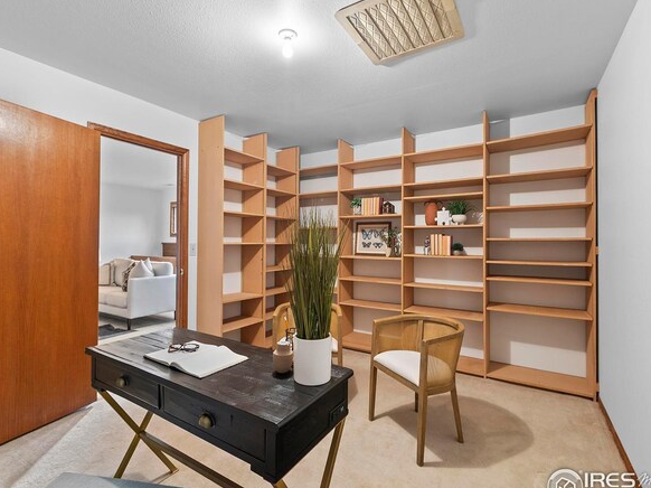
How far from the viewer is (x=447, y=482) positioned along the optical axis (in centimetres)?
173

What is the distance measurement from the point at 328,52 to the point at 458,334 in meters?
1.99

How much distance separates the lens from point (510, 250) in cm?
325

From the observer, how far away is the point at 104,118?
2.70 meters

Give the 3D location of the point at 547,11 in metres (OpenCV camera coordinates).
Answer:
(1.20, -1.26, 1.77)

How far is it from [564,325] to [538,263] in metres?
0.74

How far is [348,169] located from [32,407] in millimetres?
3542

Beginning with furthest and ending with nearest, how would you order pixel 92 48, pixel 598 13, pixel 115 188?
pixel 115 188 → pixel 92 48 → pixel 598 13

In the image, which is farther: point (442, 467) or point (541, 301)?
point (541, 301)

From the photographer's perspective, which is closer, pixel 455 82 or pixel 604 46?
pixel 604 46

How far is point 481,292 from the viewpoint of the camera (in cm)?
322

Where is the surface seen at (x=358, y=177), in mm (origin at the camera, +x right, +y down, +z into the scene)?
(422, -849, 4182)

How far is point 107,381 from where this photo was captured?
1.52 meters

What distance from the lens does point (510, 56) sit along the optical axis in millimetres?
2185

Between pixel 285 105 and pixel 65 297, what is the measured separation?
2322 mm

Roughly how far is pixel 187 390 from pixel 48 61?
8.40ft

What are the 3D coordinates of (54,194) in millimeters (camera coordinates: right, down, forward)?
(-1883, -346, 2286)

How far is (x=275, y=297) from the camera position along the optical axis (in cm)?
445

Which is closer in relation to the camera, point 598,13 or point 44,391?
point 598,13

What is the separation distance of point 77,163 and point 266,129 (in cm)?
184

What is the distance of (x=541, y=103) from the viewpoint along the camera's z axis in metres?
2.90

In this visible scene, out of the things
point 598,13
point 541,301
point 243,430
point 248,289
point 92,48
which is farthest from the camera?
point 248,289

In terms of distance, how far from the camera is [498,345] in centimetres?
331
